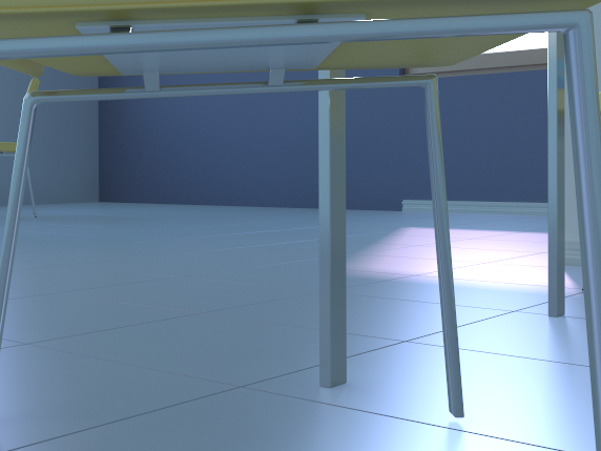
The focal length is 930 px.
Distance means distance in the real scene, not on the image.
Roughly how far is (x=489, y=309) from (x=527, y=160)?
127 inches

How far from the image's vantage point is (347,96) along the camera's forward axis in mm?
5326

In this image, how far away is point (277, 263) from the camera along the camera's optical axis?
2.37m

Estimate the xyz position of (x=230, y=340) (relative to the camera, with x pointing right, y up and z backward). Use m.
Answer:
(-0.10, -0.16, -1.32)

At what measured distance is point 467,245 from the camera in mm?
2929

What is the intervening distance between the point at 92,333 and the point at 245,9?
0.91 metres

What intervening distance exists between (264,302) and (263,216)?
2.99m

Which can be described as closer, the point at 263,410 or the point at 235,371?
the point at 263,410

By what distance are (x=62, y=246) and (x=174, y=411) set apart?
2.02 metres

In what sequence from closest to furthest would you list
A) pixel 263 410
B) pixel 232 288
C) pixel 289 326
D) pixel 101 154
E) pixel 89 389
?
1. pixel 263 410
2. pixel 89 389
3. pixel 289 326
4. pixel 232 288
5. pixel 101 154

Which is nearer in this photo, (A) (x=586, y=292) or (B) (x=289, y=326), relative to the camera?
(A) (x=586, y=292)

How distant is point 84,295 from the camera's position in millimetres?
1752

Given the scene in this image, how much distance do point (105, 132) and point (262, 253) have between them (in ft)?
13.8

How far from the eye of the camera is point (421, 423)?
91 cm

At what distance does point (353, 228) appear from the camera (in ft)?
12.2

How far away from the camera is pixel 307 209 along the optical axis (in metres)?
5.37

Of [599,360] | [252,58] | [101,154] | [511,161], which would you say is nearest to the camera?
[599,360]

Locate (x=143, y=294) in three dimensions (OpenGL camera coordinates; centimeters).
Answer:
(-30, -13, -177)

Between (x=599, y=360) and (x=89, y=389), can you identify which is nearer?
(x=599, y=360)

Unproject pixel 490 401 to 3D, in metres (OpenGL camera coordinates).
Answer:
(0.19, -0.18, -0.99)

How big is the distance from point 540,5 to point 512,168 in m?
4.31

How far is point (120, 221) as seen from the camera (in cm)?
422

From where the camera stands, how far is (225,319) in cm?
150
